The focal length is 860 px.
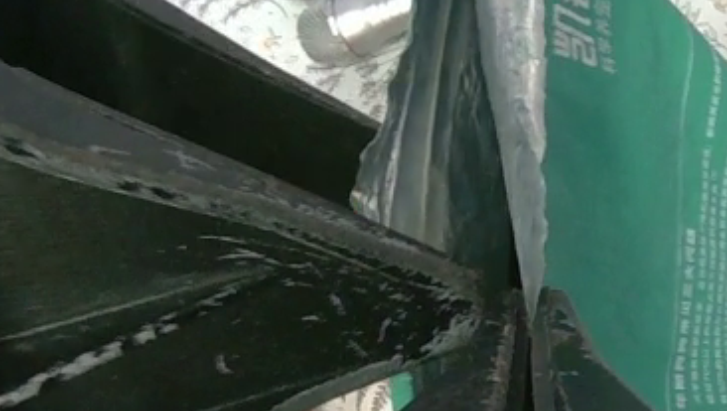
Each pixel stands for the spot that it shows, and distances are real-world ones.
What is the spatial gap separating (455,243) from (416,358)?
19 millimetres

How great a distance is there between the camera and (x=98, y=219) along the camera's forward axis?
0.116 m

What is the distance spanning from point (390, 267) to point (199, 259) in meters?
0.026

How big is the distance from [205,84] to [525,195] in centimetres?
6.5

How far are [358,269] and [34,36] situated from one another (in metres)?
0.074

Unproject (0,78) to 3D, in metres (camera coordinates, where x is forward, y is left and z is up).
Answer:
(0.109, 0.041, 0.015)

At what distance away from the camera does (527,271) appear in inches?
5.21

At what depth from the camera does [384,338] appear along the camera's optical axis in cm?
13.4

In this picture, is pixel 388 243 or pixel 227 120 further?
pixel 227 120

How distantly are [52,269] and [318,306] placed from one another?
34 mm

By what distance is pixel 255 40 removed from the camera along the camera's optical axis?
2.268 ft

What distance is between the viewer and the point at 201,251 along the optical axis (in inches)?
4.75

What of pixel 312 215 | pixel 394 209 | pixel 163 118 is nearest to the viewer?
pixel 312 215

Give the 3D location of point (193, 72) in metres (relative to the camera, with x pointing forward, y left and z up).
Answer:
(0.163, 0.029, 0.024)

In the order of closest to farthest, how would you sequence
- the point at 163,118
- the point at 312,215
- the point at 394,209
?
the point at 312,215, the point at 394,209, the point at 163,118

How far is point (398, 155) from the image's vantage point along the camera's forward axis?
0.473 ft

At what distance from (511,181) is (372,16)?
18.57 inches

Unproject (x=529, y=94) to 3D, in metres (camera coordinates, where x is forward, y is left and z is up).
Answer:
(0.143, -0.028, 0.019)

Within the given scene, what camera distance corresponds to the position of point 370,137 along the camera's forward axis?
17.0 centimetres

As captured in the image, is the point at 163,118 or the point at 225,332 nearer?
the point at 225,332

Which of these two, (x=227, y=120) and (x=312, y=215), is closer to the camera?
(x=312, y=215)

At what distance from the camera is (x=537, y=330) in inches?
4.71

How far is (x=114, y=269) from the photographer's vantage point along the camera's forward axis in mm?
119
